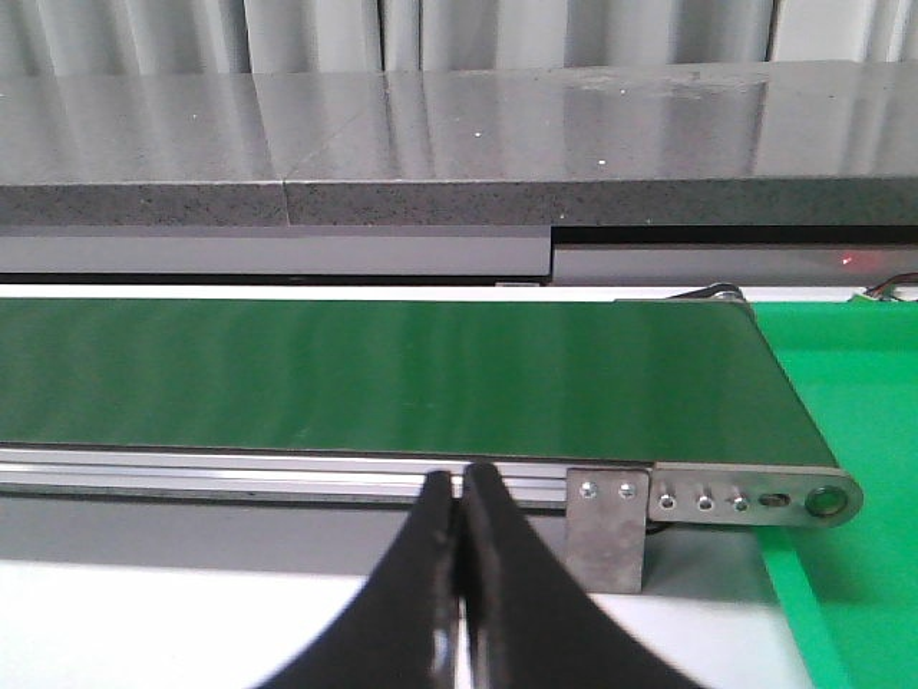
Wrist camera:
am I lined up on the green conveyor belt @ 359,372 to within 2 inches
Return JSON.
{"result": false}

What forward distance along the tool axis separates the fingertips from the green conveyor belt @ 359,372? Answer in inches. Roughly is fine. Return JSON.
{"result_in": 9}

